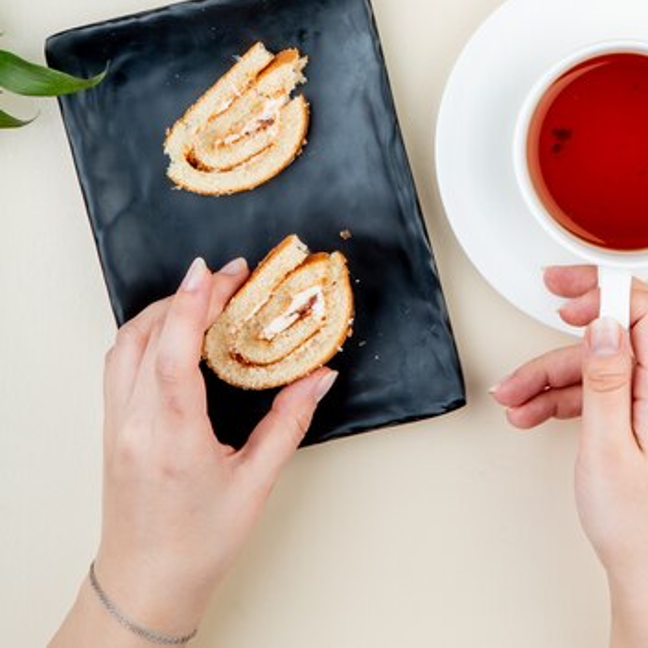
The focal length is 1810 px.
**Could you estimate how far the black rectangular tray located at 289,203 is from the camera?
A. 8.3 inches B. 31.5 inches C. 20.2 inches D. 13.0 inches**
B

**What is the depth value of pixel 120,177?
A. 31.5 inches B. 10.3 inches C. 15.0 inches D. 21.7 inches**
A

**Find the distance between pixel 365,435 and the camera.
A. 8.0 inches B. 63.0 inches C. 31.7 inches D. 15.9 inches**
C

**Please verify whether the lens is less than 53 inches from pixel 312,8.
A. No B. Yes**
B

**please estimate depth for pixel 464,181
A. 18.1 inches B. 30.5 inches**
B

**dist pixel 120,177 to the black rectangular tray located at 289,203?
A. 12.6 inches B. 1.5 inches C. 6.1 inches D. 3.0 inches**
D

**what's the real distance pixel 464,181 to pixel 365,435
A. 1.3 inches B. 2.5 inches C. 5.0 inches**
C

